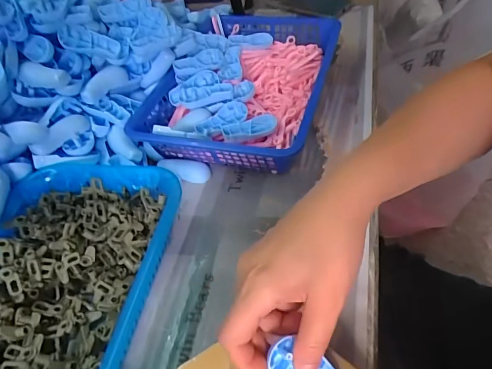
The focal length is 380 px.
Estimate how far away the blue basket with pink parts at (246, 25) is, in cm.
52.3
